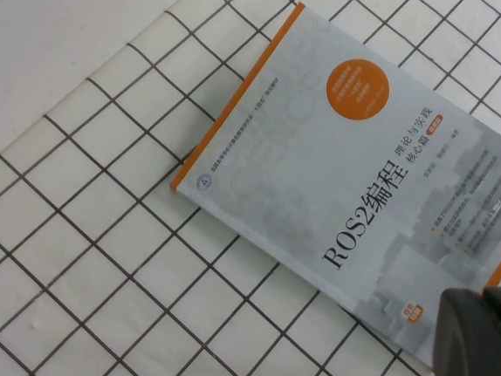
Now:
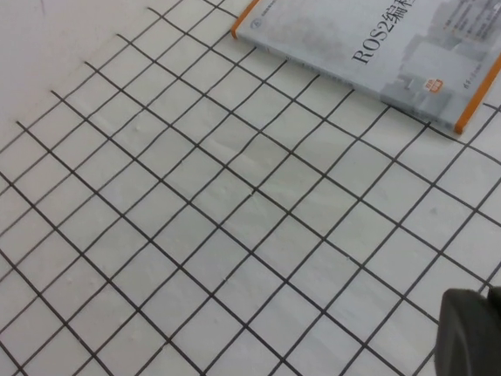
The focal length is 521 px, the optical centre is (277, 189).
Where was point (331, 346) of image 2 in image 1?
out of view
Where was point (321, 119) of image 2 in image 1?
[279, 333]
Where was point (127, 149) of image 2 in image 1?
[21, 358]
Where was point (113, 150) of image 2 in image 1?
out of view
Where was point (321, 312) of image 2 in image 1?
out of view
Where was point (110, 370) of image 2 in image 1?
out of view
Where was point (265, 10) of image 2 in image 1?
[216, 162]
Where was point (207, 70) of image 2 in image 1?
[133, 236]
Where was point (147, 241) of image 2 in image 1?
out of view
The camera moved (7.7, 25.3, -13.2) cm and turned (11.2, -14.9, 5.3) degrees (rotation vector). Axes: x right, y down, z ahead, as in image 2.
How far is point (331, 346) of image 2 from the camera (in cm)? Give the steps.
In image 1: out of view, so can't triangulate
Depth ≈ 40.0 cm
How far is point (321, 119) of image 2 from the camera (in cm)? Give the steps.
In image 1: (279, 333)
Lens distortion: small
Without the rotation = (279, 333) rotated by (-11.2, 14.9, -5.3) degrees = (444, 452)
Parallax in y = 452 - 119 = 333 px
Pixels from centre = 452 - 189 = 263 px
Depth = (focal length · move down - pixels from centre · move ahead) / parallax = (521 · 25.3 - 263 · (-13.2)) / 333 = (13181.3 - (-3471.6)) / 333 = 16652.9 / 333 = 50.0 cm
